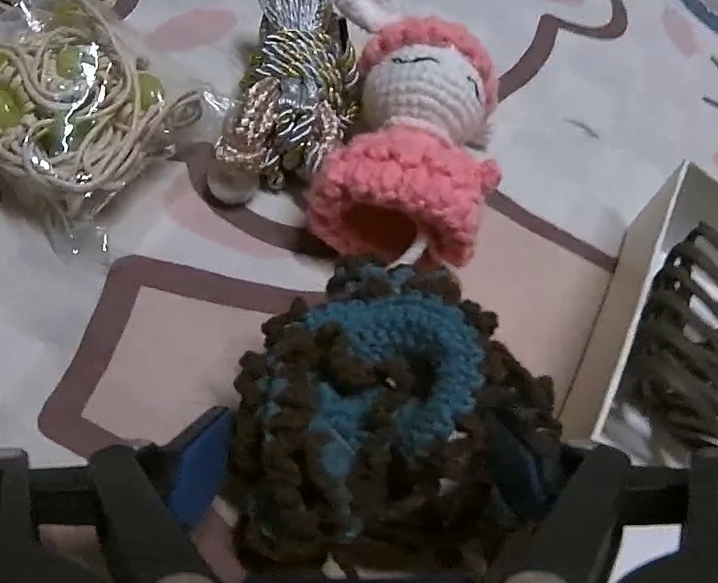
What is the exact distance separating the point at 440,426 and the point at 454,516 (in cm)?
2.1

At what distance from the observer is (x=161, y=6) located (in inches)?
10.20

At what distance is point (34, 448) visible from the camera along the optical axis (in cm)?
15.7

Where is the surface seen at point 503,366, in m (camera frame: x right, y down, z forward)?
(0.031, 0.017, 0.128)

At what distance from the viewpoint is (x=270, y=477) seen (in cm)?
12.0

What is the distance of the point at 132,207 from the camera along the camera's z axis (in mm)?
202

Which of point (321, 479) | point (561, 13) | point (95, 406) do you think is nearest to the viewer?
point (321, 479)

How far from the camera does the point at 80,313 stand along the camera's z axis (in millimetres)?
180

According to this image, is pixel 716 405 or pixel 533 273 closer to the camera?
pixel 716 405

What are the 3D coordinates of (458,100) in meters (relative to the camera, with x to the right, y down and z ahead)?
(0.035, -0.068, 0.204)

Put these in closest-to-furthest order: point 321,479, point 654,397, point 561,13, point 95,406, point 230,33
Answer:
point 321,479
point 95,406
point 654,397
point 230,33
point 561,13

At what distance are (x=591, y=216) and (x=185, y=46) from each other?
201 millimetres

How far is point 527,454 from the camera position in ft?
0.34

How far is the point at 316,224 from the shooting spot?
0.20 meters

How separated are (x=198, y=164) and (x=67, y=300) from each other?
0.238ft

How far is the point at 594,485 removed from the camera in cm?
8.0

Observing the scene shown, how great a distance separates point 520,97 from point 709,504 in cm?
25.1

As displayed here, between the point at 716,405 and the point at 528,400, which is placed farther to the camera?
the point at 716,405

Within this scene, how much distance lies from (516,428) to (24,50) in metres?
0.20

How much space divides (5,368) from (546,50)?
304mm

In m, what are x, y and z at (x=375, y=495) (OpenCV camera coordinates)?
(0.003, 0.042, 0.119)

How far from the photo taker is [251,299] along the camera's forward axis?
0.20 m
